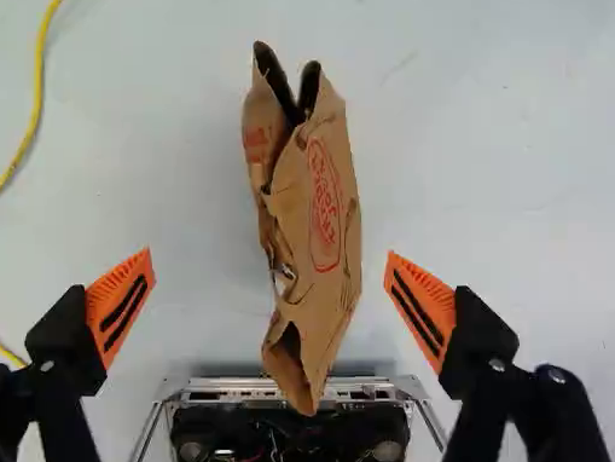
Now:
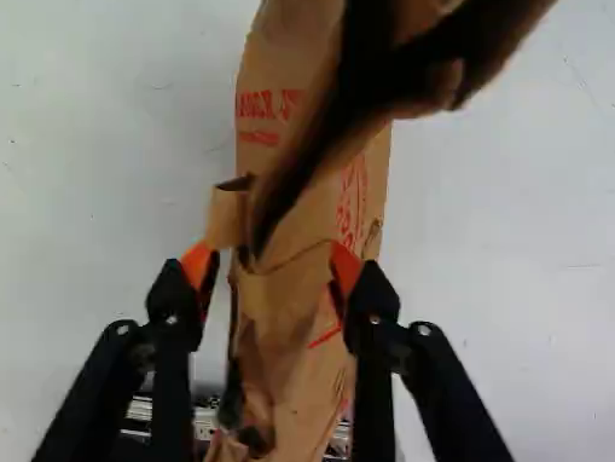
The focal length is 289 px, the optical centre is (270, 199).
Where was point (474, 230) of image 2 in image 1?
[430, 197]
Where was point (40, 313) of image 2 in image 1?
hidden
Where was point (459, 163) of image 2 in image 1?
[403, 151]
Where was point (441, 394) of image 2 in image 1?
on the gripper
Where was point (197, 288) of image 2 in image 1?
on the gripper
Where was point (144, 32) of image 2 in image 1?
[179, 110]
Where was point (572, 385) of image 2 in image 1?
[566, 317]
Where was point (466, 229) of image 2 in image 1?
[424, 197]
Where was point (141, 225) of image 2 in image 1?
[192, 237]
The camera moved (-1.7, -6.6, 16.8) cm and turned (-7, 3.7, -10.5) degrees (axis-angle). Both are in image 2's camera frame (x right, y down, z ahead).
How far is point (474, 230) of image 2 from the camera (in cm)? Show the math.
In image 1: (430, 197)
Lens distortion: small
With the camera's turn undone = (430, 197) rotated by (7, -3.7, 10.5) degrees = (408, 189)
Shift in x = 408 - 474 = -66 px
Pixels from centre = 408 - 270 = 138 px
Depth = (focal length · move right - pixels from centre · move ahead) / shift = (289 · (-1.7) - 138 · 16.8) / (-66) = (-491.3 - 2318.4) / (-66) = -2809.7 / (-66) = 42.6 cm
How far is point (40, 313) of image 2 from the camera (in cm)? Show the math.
In image 1: hidden, so can't triangulate
Depth ≈ 47.8 cm
